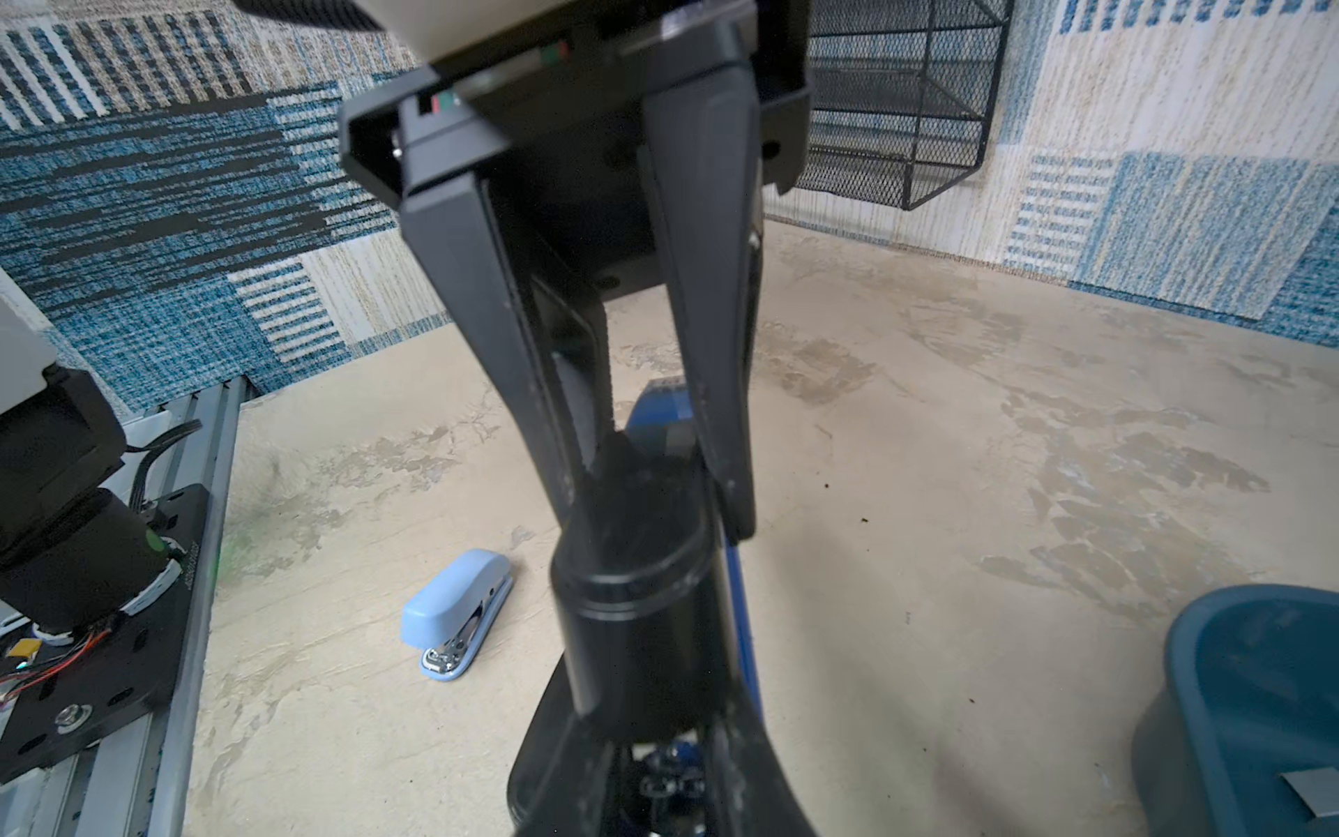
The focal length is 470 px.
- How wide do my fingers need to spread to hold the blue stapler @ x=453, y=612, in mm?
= 42
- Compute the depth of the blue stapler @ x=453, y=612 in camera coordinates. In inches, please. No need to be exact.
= 9
